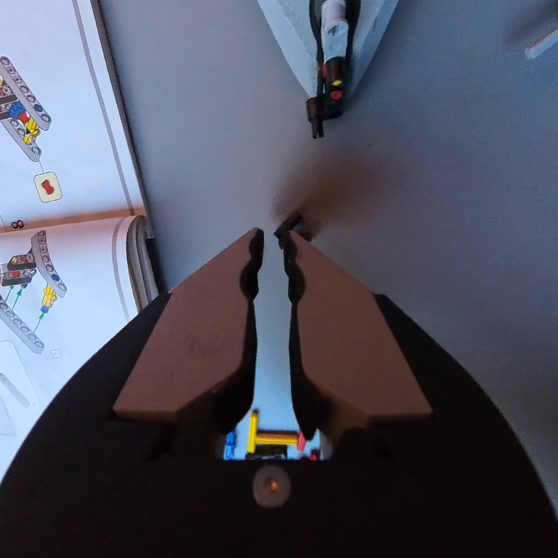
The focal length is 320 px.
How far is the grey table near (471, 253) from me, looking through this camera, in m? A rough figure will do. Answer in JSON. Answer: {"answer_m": 0.15}
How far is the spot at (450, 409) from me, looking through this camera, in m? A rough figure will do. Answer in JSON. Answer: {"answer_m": 0.07}
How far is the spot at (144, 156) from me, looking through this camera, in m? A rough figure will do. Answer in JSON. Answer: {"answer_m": 0.16}
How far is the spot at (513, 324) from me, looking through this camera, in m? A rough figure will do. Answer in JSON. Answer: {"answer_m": 0.16}
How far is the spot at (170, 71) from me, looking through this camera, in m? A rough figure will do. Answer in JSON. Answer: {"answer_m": 0.15}
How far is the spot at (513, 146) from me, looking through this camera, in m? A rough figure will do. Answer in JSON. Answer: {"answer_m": 0.14}
